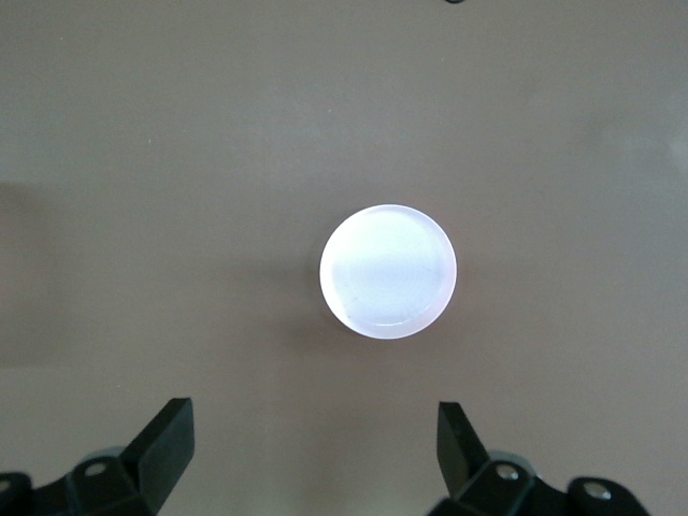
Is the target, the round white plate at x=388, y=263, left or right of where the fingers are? right
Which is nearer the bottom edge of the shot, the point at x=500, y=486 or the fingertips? the point at x=500, y=486
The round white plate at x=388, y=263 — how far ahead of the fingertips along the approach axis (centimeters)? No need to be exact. 41
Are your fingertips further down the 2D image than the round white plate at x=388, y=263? yes
